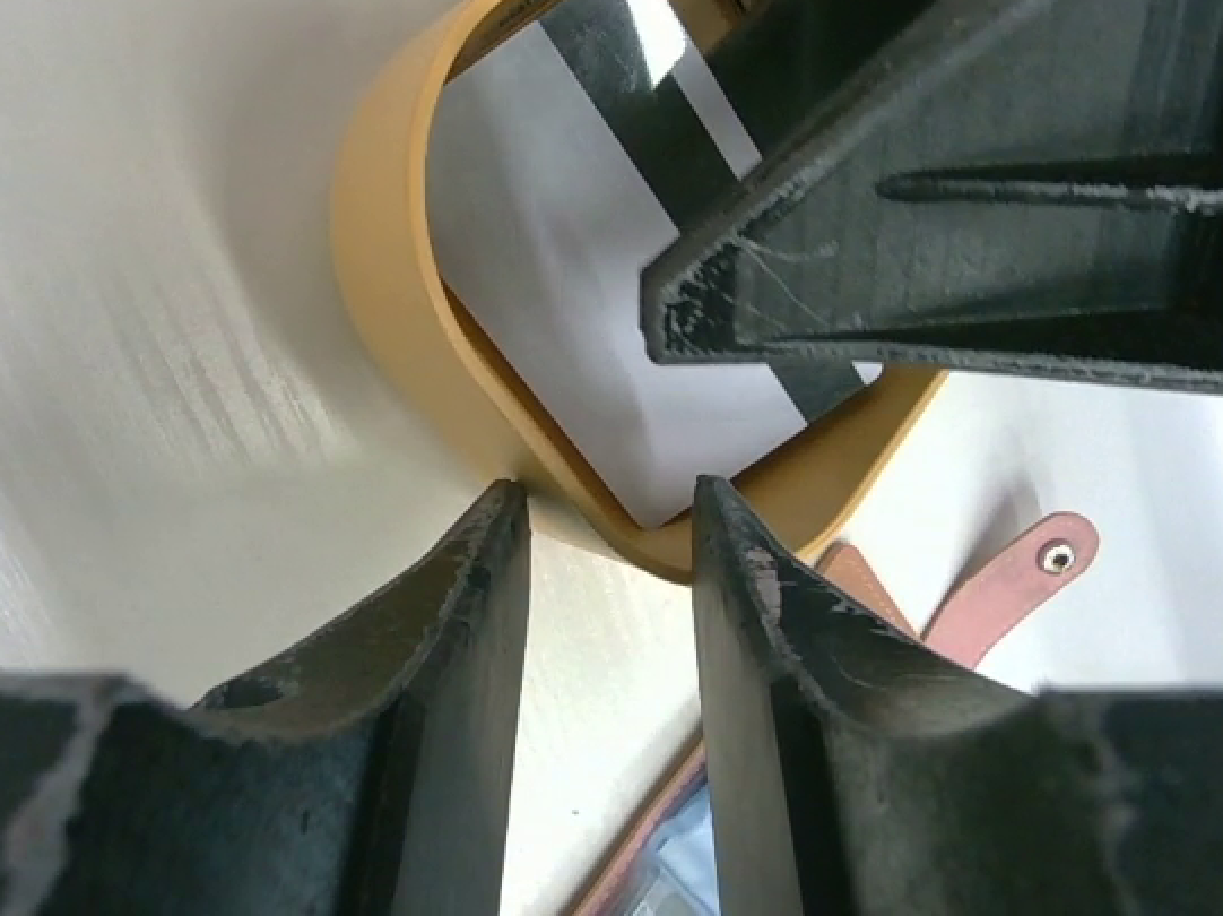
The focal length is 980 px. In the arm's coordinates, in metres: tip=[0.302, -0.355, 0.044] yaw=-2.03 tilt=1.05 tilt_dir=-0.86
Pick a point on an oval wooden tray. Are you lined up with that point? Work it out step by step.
Oval wooden tray: at (428, 344)
Spot straight below the gripper: (609, 498)
Error right in the picture ≈ -0.029 m
Error up in the picture ≈ 0.023 m
Picture right, in the arm's axes = (cos(yaw), sin(yaw)) = (cos(-2.03), sin(-2.03)) = (-0.443, -0.896)
Picture up, in the arm's axes = (-sin(yaw), cos(yaw)) = (0.896, -0.443)
Move = error right * picture right + error up * picture up = -0.029 * (-0.443, -0.896) + 0.023 * (0.896, -0.443) = (0.033, 0.016) m
Target = tip + move = (0.302, -0.355) + (0.033, 0.016) = (0.335, -0.339) m
Distance to move = sqrt(0.033^2 + 0.016^2) = 0.037 m
Lined up (within 0.02 m)? 0.037 >= 0.02, so no
